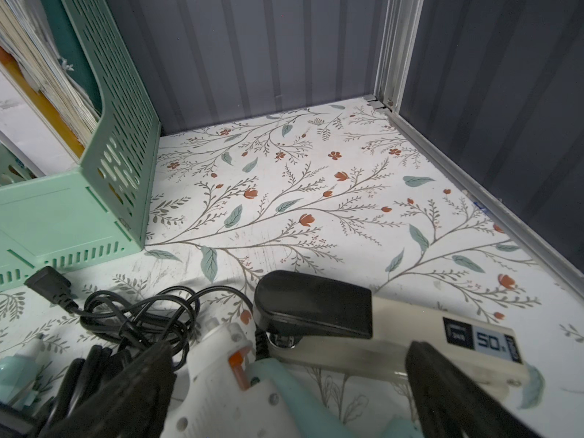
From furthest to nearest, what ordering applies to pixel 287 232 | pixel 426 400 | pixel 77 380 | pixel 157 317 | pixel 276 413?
pixel 287 232 > pixel 157 317 > pixel 77 380 > pixel 276 413 > pixel 426 400

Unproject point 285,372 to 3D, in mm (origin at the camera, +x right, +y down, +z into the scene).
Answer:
(-4, 80, 139)

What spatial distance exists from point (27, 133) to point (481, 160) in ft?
1.58

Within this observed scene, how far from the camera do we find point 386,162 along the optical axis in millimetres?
295

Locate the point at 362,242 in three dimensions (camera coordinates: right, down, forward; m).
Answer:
(0.064, 0.020, 0.224)

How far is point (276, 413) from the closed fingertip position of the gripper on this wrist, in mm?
40

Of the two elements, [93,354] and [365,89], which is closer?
[93,354]

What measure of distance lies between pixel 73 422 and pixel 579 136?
355mm

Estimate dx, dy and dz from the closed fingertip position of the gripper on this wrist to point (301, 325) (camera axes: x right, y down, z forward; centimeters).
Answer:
(0.3, 0.3, 3.4)

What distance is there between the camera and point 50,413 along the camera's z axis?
0.440 ft

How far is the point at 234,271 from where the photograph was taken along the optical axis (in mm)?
216

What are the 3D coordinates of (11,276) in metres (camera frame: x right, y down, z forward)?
(-0.247, 0.047, 0.219)

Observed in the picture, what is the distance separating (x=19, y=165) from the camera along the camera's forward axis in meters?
0.23

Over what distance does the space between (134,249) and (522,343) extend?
1.031 ft

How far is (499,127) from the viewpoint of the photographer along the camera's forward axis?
274 millimetres

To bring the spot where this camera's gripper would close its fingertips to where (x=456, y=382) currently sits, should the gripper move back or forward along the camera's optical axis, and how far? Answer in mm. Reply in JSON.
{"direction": "back", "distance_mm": 26}

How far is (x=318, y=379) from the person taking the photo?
0.16 m

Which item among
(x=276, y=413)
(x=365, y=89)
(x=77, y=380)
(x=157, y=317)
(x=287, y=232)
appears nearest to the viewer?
(x=276, y=413)

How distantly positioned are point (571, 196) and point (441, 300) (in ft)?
0.56

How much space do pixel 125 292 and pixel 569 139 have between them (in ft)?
1.35

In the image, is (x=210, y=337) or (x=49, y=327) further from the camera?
(x=49, y=327)

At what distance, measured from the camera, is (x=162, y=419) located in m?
0.09

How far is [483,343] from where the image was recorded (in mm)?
129

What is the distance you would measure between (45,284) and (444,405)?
272mm

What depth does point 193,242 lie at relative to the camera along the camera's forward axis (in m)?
0.24

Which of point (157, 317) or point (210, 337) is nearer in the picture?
point (210, 337)

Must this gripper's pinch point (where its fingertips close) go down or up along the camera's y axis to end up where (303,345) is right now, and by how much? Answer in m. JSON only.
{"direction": "down", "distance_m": 0.029}
